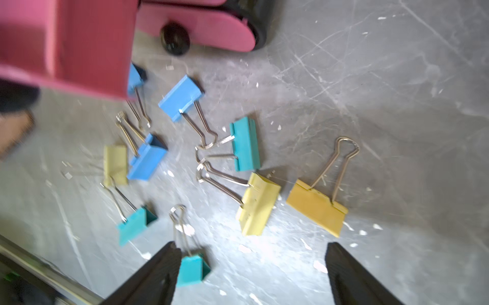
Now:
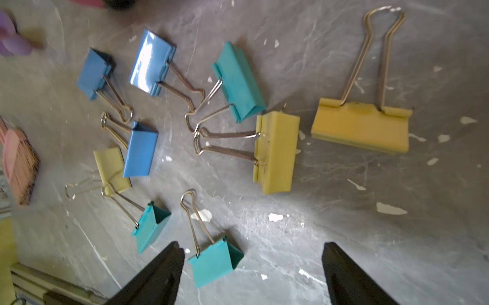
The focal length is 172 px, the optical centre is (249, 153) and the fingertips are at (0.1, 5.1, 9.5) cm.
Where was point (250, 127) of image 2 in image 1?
[244, 177]
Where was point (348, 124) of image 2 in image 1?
[309, 204]
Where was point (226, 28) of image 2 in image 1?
[247, 99]
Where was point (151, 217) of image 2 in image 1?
[141, 218]
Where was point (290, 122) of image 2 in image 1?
[274, 188]
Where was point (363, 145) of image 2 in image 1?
[315, 221]
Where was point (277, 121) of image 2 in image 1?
[265, 188]
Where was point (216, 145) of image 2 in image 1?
[214, 179]
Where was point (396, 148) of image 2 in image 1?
[334, 230]
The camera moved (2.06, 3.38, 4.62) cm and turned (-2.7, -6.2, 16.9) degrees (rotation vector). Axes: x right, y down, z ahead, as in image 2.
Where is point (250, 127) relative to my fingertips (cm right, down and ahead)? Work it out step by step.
Match in image 1: (244, 177)
Lens distortion: small, but non-square pixels can throw off triangulation
Depth by eye ≈ 14.7 cm
Right of the camera ≈ 0.1 cm
Down from the camera ≈ -2.0 cm
From the fingertips = (right, down, depth) - fingertips = (0.1, -2.0, 14.7) - (0.1, 5.1, 9.5) = (0.0, -7.1, 5.2) cm
Between the fingers? no
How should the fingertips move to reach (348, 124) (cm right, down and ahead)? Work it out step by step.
Match in image 1: (309, 204)
Lens distortion: small, but non-square pixels can throw off triangulation
Depth by eye ≈ 10.8 cm
Right of the camera = (x - centre x) × depth / focal length = (348 - 249) × 10.8 / 172 = 6.2 cm
Down from the camera = (y - centre y) × depth / focal length = (124 - 153) × 10.8 / 172 = -1.8 cm
From the fingertips = (right, down, depth) - fingertips = (6.2, -1.8, 10.8) - (0.1, 5.1, 9.5) = (6.1, -6.9, 1.3) cm
Between the fingers? no
